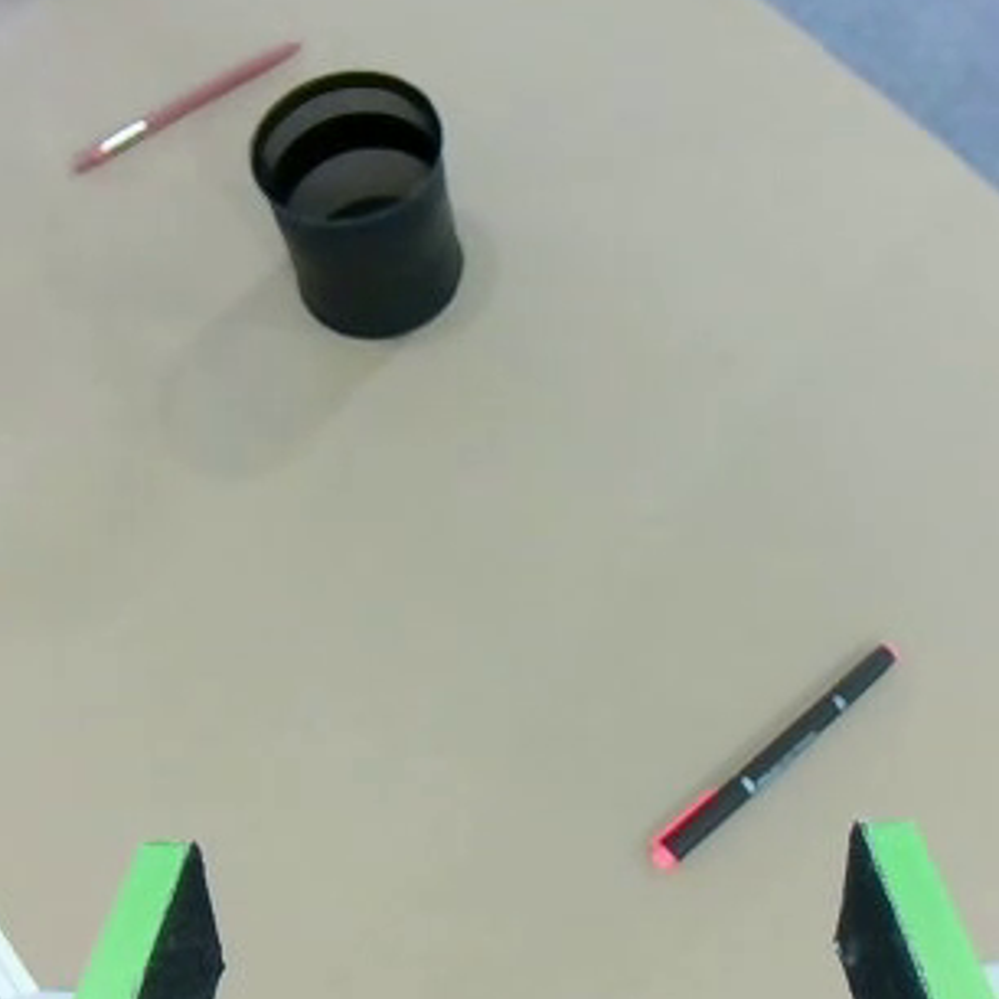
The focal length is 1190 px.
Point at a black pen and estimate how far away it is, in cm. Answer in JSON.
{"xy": [700, 821], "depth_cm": 46.4}
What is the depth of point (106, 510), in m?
0.53
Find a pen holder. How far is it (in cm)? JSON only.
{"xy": [347, 155], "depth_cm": 52.3}
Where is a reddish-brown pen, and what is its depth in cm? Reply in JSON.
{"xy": [253, 70], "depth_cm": 62.0}
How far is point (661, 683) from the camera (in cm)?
49.4
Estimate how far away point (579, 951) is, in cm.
45.9
